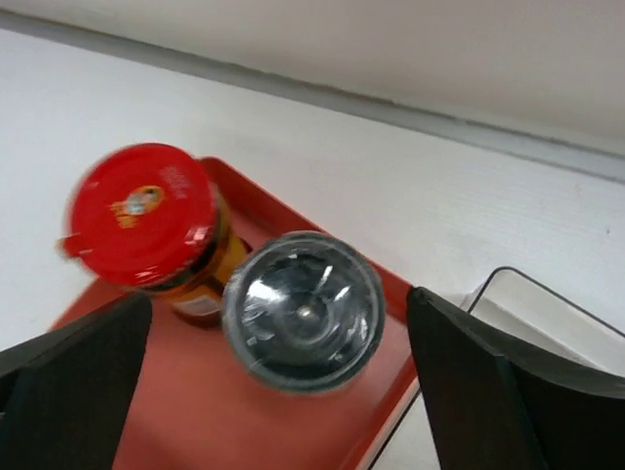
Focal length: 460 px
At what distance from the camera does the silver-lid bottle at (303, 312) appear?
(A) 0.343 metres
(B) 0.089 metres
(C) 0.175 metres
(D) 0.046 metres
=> C
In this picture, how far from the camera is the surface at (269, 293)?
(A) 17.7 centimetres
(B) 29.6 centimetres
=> A
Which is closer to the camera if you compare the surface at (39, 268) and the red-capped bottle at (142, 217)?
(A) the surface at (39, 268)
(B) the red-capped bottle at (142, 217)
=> B
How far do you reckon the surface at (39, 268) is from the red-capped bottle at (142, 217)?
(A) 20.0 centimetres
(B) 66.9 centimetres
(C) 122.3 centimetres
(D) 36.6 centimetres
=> A
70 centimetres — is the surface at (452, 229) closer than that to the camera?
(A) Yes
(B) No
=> A
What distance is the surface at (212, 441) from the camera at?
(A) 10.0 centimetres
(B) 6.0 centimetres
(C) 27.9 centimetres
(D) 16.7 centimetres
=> C
